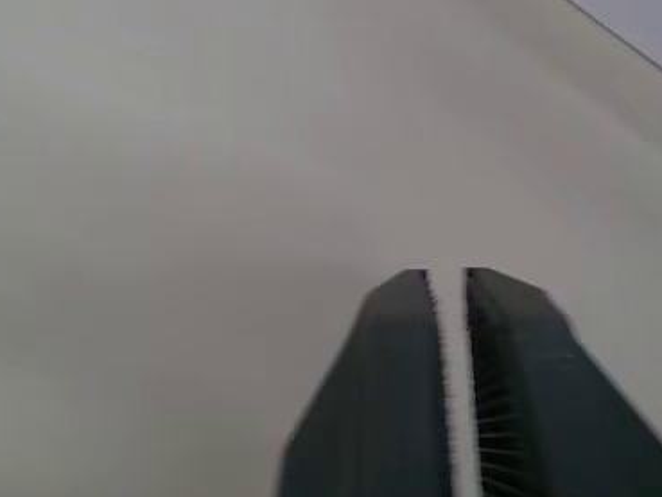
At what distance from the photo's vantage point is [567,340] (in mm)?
74

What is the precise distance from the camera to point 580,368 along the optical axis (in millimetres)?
70

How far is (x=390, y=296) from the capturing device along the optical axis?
0.270 feet

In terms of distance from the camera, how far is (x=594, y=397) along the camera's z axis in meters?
0.067

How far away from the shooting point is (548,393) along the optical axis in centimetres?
6.7

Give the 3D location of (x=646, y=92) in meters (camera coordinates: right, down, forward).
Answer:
(0.081, -0.040, 0.175)

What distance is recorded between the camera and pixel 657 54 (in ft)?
0.574

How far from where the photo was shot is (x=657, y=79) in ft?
0.583

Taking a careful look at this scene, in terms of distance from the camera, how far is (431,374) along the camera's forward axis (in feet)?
0.230

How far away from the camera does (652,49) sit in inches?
6.92
